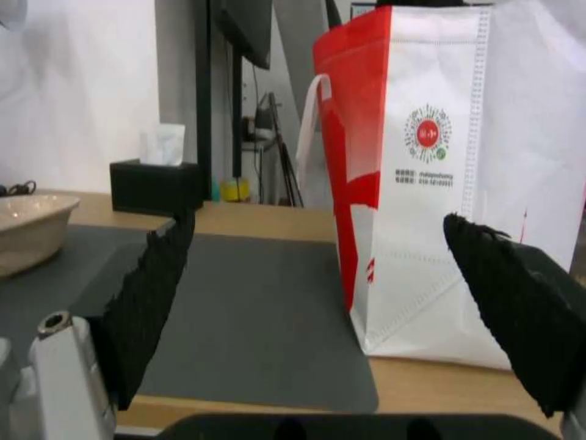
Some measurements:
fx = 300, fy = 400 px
The spot at (521,29) — depth? Measure in inches. Answer in a sentence.
=> The spot at (521,29) sits about 10.9 inches away.
Out of the spot at (247,289) and the spot at (435,296), which is closer in? Answer in a sentence.
=> The spot at (435,296) is in front.
Estimate depth: the spot at (274,176). Measure in inches. Answer in a sentence.
=> It's 112.4 inches away.
Distance of the spot at (433,113) from camera < 5 inches? (yes/no)
=> no
depth check: the spot at (463,403) vs the spot at (202,289), which is farther
Tell me briefly.
=> The spot at (202,289), I'd say.
How far apart, point to point, are the spot at (521,29) and the spot at (433,113)? Measure in inches. Answer in a sentence.
=> The distance is about 3.7 inches.
I'd like to know the distance between the spot at (435,296) and the spot at (463,403). Measure in inches. Tell me briefly.
=> Roughly 3.4 inches.
